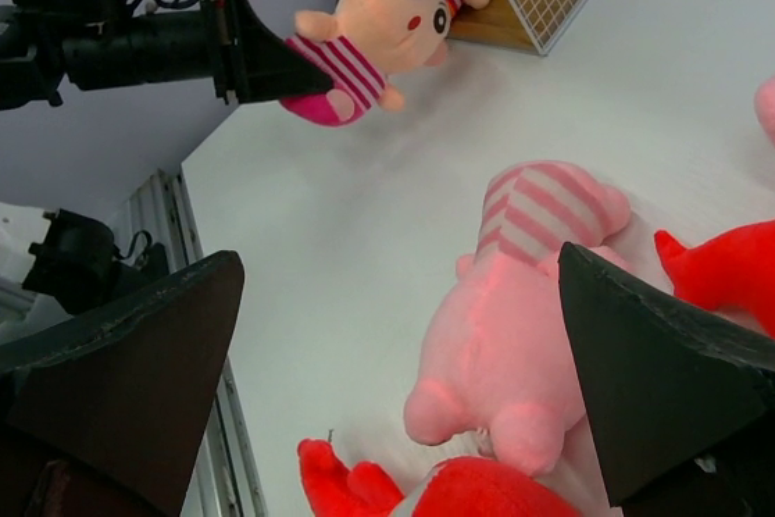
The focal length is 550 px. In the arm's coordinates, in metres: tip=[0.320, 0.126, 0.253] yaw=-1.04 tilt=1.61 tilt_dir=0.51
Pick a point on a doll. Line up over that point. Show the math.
Doll: pixel (385, 29)
Where the gripper would land: (624, 473)
Offset right in the image ≈ -0.080 m
Offset up in the image ≈ 0.315 m
Image right, in the arm's axes = (cos(yaw), sin(yaw)) = (cos(-1.04), sin(-1.04)) = (0.506, -0.862)
Image up, in the arm's axes = (-sin(yaw), cos(yaw)) = (0.862, 0.506)
Move = offset right × image right + offset up × image up = -0.080 × (0.506, -0.862) + 0.315 × (0.862, 0.506) = (0.231, 0.228) m
Target = tip + move = (0.320, 0.126) + (0.231, 0.228) = (0.551, 0.354) m
Length of the move = √(0.231² + 0.228²) = 0.325 m
Lined up to begin with (within 0.02 m)? 0.325 ≥ 0.02, so no
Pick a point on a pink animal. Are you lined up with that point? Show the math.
Pink animal: pixel (496, 371)
Where the gripper would land: (624, 473)
Offset right in the image ≈ -0.039 m
Offset up in the image ≈ 0.038 m
Image right, in the arm's axes = (cos(yaw), sin(yaw)) = (cos(-1.04), sin(-1.04)) = (0.506, -0.862)
Image up, in the arm's axes = (-sin(yaw), cos(yaw)) = (0.862, 0.506)
Move = offset right × image right + offset up × image up = -0.039 × (0.506, -0.862) + 0.038 × (0.862, 0.506) = (0.013, 0.053) m
Target = tip + move = (0.320, 0.126) + (0.013, 0.053) = (0.333, 0.179) m
Length of the move = √(0.013² + 0.053²) = 0.055 m
Lined up (within 0.02 m)? 0.055 ≥ 0.02, so no
